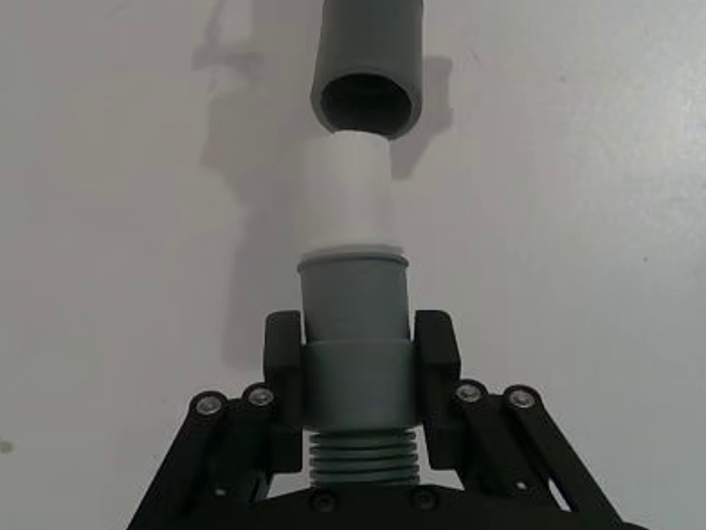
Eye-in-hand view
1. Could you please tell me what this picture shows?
A black gripper holds a grey tubular fitting with a ribbed end, with a white cylindrical piece and another hollow grey tube just beyond it.
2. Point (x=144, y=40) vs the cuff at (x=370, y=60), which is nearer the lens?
the cuff at (x=370, y=60)
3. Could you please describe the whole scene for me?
A black two-fingered gripper reaches in from the bottom of the view and grasps a grey tubular part with a ribbed section. Beyond it are a white cylindrical piece and a grey tube whose dark open end faces the gripper. The background is a plain, pale surface with soft shadows on it.
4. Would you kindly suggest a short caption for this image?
Gripper holding a grey tube fitting
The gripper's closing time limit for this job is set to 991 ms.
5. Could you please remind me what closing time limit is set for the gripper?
The gripper's closing time limit is set to 991 ms.
